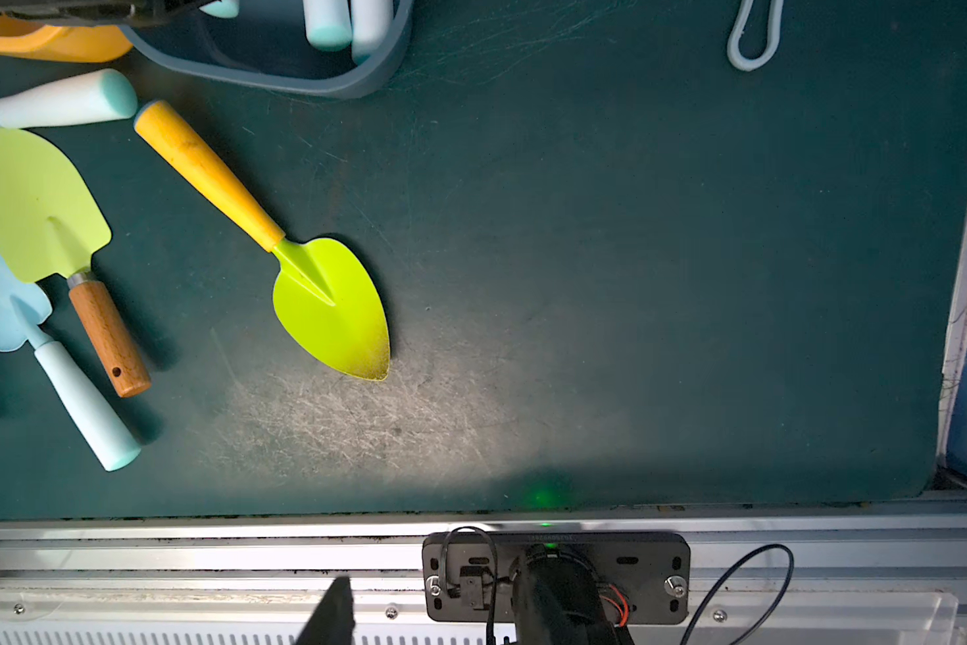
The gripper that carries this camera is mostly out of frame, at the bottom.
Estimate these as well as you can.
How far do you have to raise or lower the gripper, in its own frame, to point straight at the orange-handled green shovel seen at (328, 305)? 2.0 cm down.
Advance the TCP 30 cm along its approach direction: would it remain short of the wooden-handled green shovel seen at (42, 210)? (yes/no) No.
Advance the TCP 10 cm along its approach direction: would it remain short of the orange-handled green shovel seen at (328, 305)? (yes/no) Yes.
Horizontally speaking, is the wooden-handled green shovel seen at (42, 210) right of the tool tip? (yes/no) No.
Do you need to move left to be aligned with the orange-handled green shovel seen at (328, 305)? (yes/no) Yes.
